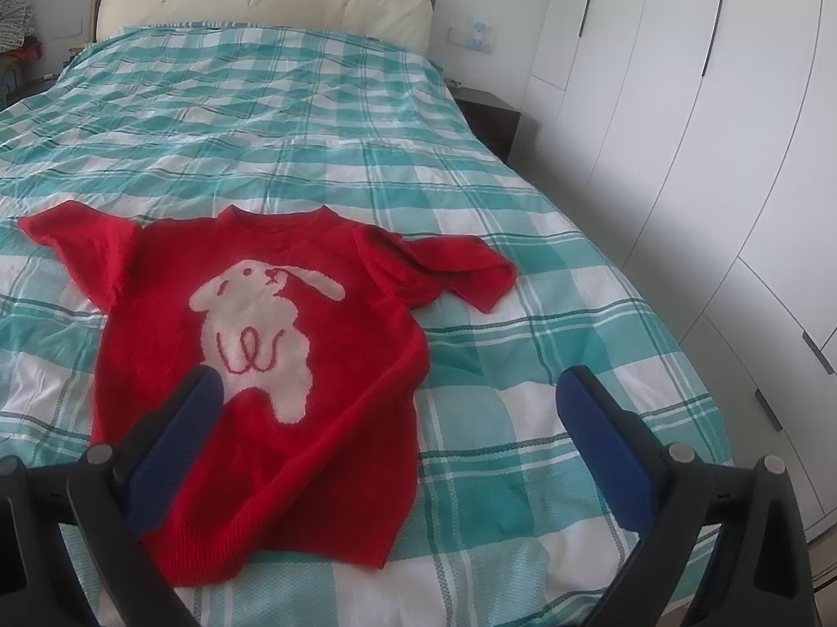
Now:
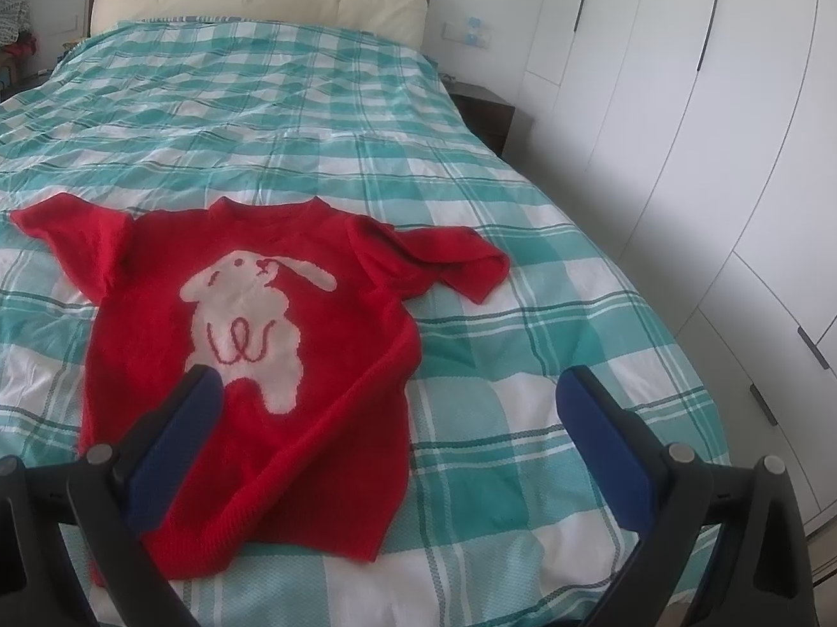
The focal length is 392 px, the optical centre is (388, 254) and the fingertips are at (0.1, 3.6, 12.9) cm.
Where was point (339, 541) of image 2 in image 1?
[348, 548]
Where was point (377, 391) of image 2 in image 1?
[386, 400]
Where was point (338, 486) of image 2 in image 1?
[347, 494]
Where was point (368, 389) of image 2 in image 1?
[377, 398]
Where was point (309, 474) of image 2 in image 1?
[319, 483]
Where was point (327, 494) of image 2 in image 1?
[336, 503]
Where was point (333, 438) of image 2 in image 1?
[343, 447]
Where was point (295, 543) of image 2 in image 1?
[305, 551]
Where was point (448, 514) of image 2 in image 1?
[456, 521]
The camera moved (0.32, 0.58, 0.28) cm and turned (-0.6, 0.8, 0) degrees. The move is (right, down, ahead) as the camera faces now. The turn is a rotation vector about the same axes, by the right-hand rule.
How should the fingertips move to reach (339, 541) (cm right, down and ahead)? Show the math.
Match in image 1: (348, 548)
Lens distortion: too large to triangulate
Estimated depth ~ 22.1 cm
Right of the camera ~ -3.5 cm
Down from the camera ~ 20.2 cm
From the fingertips = (right, down, depth) - fingertips = (-3.5, 20.2, 22.1) - (0.1, 3.6, 12.9) = (-3.6, 16.6, 9.2) cm
Between the fingers? no
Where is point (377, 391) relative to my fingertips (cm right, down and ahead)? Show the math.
Match in image 1: (386, 400)
Lens distortion: small
Corrected for the turn = (386, 400) rotated by (0.6, -0.8, 0) degrees = (381, 395)
Parallax in x = 381 - 377 = 4 px, too small to triangulate
Estimated depth ~ 32.6 cm
Right of the camera ~ -1.0 cm
Down from the camera ~ 11.9 cm
From the fingertips = (right, down, depth) - fingertips = (-1.0, 11.9, 32.6) - (0.1, 3.6, 12.9) = (-1.1, 8.3, 19.7) cm
Between the fingers? no
